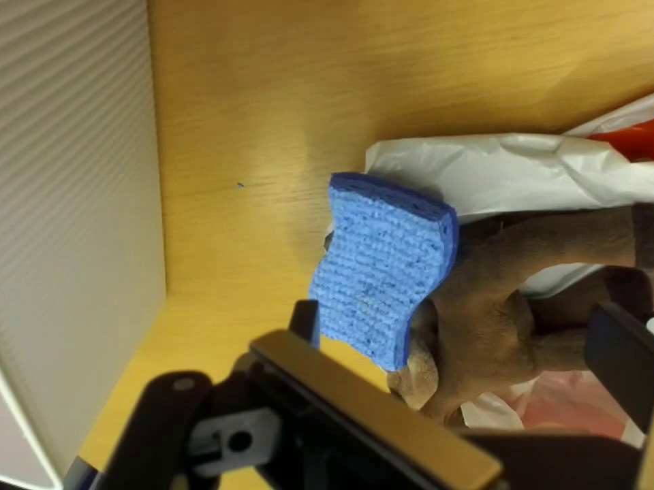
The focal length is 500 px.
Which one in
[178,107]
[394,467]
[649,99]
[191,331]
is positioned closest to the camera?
[394,467]

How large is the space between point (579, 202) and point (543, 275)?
0.170ft

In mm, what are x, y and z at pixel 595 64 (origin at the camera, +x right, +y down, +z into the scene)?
(119, -81, 215)

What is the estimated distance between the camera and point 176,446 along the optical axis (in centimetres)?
8.4

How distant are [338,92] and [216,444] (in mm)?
198

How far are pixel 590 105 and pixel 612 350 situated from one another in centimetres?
13.6

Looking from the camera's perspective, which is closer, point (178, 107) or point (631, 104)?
point (631, 104)

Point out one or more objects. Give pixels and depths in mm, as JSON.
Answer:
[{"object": "blue sponge", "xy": [379, 273], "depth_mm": 263}, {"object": "brown toy animal", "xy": [481, 327], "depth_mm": 270}]

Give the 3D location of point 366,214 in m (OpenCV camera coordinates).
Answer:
(0.020, -0.016, 0.251)

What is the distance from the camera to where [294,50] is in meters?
0.251

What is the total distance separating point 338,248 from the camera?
0.888 ft

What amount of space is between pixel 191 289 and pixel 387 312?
0.696 ft

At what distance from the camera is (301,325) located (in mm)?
136

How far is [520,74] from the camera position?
0.748 ft

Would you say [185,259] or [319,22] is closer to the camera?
[319,22]

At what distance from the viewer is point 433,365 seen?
0.285 meters

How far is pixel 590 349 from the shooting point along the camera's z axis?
15.6cm

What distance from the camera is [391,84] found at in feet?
0.817
